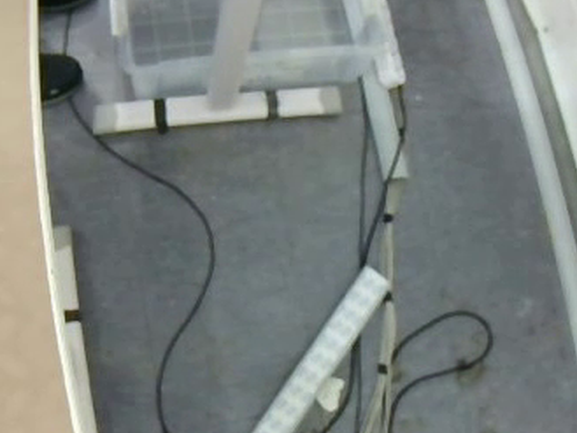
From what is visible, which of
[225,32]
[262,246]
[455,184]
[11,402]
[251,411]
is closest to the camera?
[11,402]

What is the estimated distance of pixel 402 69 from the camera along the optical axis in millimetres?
1378

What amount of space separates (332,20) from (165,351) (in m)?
0.815

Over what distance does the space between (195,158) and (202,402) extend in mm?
480

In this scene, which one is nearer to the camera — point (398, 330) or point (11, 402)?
point (11, 402)

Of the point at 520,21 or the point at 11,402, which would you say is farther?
the point at 520,21

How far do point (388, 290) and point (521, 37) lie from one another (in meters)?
0.737

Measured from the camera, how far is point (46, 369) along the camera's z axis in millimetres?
283

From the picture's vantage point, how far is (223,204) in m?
1.259

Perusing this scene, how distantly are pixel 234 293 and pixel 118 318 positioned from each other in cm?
22.6

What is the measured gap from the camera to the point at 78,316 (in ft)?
3.743

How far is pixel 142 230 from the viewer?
1.220 metres

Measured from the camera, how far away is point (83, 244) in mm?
1193

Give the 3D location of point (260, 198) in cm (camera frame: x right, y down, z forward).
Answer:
(-5.6, -3.6, 127.5)

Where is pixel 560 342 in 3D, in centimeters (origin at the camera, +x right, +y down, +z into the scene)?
(59.4, 26.5, 128.8)

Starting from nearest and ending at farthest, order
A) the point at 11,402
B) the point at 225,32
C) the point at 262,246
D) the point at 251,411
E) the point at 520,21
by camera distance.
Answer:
the point at 11,402, the point at 225,32, the point at 251,411, the point at 262,246, the point at 520,21

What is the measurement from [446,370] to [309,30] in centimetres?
79.7

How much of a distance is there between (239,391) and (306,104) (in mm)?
601

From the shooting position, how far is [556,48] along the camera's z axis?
4.493 feet

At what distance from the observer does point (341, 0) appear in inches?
56.09

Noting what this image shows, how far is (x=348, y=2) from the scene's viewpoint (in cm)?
139.1

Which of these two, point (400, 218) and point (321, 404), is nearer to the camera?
point (321, 404)

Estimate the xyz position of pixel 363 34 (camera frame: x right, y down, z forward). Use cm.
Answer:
(15.6, -39.4, 133.2)
